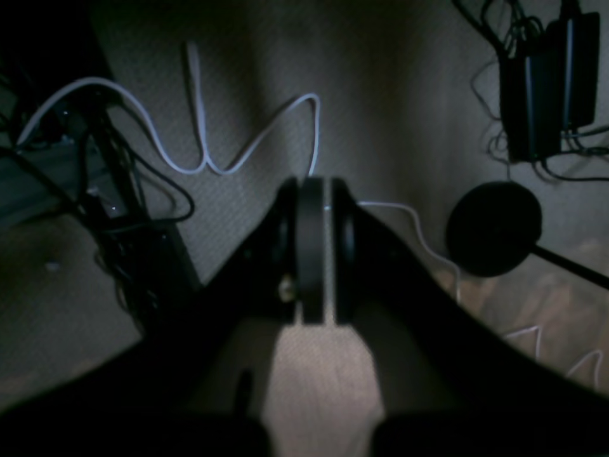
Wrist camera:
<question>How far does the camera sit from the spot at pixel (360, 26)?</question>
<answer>23.0 inches</answer>
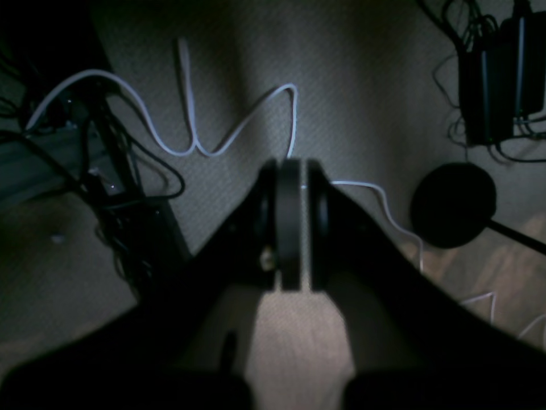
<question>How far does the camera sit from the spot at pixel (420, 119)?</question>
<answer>25.9 inches</answer>
